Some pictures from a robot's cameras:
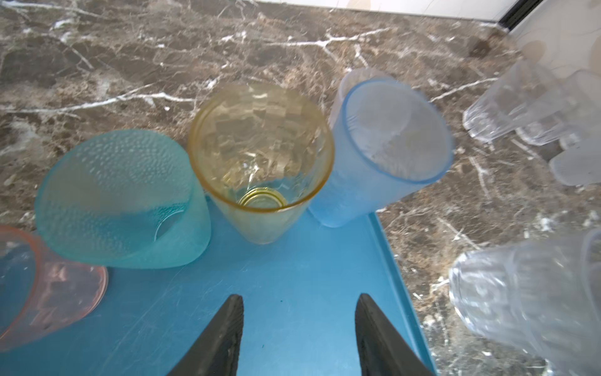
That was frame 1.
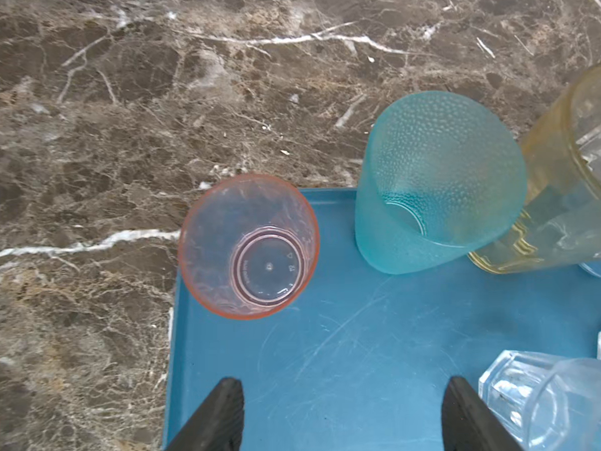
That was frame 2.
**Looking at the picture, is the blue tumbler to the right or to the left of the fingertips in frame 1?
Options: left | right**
left

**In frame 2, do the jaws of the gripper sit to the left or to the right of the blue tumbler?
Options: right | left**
left

